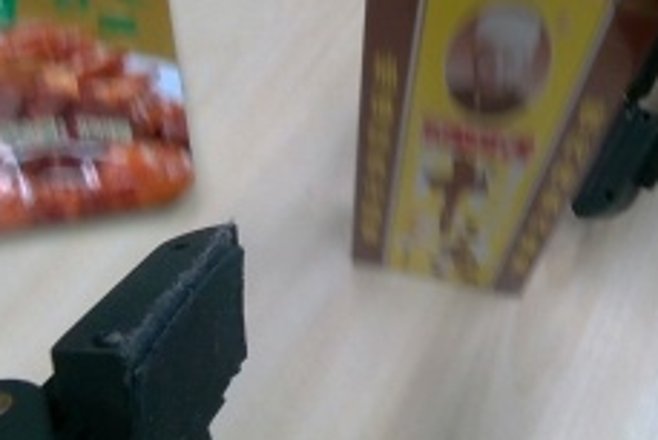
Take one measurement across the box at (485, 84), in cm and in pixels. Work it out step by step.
Actual span ≈ 6.0 cm
Edge pixels: (364, 62), (618, 110)
Apparent span = √((618 − 364)² + (110 − 62)²) = 258 px
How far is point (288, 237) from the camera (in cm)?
21.5
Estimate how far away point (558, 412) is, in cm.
19.1
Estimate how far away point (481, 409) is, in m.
0.188
